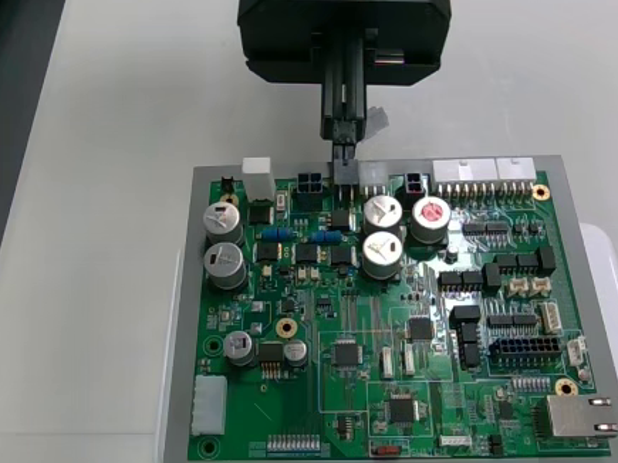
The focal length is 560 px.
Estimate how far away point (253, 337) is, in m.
0.25
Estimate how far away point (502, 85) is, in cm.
51.6
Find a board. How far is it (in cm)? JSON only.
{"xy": [488, 362], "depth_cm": 24.0}
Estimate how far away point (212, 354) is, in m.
0.25
